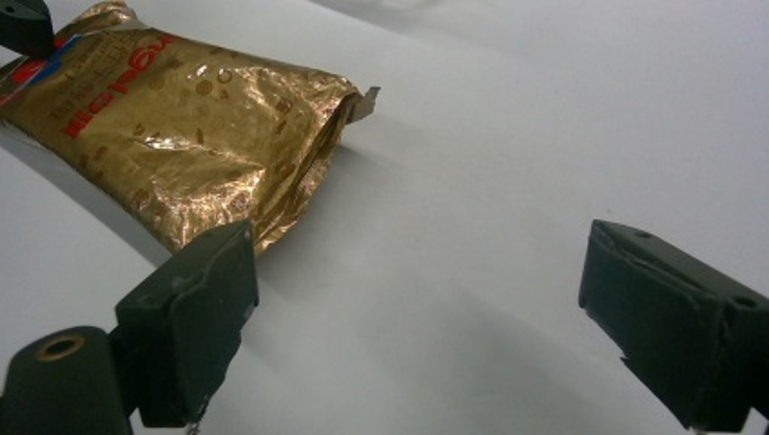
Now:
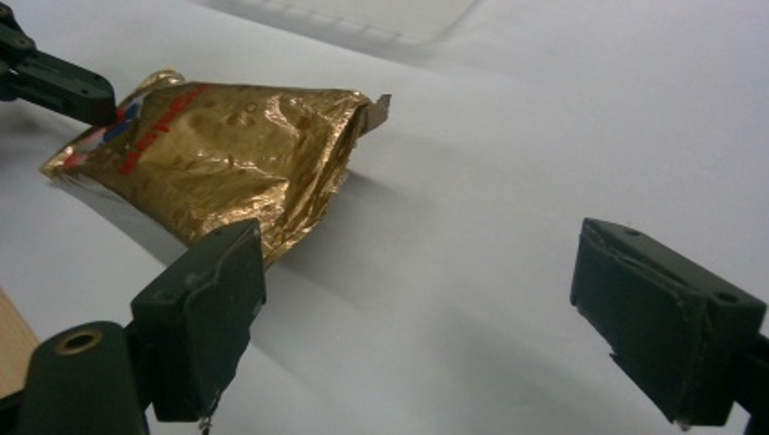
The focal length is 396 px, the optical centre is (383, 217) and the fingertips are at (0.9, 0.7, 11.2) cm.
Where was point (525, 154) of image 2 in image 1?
[506, 132]
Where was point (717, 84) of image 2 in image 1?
[706, 77]
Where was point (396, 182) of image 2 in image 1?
[371, 151]
